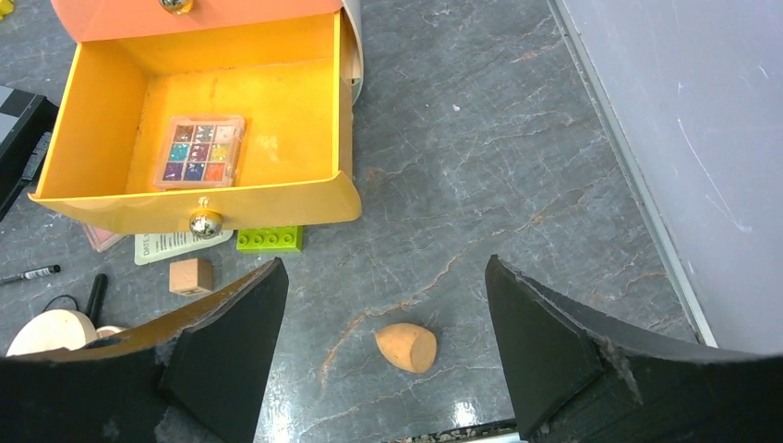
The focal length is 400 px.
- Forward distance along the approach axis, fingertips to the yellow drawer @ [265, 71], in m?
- About 0.272 m
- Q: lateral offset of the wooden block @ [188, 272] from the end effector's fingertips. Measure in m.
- 0.197 m to the left
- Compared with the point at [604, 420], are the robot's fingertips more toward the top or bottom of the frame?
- Top
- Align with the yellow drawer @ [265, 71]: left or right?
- Left
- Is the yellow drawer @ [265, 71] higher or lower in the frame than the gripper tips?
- Higher
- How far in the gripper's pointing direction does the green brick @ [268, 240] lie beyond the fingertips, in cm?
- About 16.0 cm
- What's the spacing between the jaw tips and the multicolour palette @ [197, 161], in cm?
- About 27.0 cm
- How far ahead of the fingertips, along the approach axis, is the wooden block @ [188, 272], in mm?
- About 129 mm
